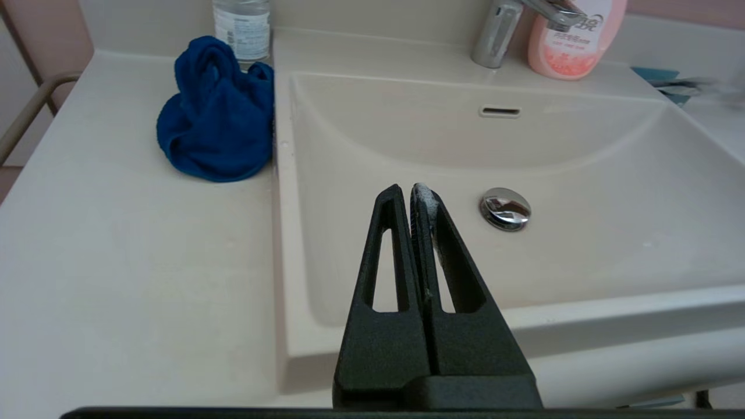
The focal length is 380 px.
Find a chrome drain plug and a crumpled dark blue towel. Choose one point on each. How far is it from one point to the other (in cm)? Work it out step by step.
Chrome drain plug: at (506, 209), depth ≈ 50.2 cm
Crumpled dark blue towel: at (218, 119), depth ≈ 36.2 cm
Difference in the image plane ≈ 33.7 cm
Depth difference = 50.2 - 36.2 = 14.0 cm
Distance = √(difference in the image plane² + depth difference²) = √(33.7² + 14.0²) = 36.5 cm
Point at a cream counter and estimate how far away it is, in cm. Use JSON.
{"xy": [134, 244], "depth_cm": 31.3}
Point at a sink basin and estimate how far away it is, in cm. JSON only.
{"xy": [582, 192], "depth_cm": 54.8}
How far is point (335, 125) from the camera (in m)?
0.483
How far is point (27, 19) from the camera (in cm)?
46.5
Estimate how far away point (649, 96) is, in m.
0.578
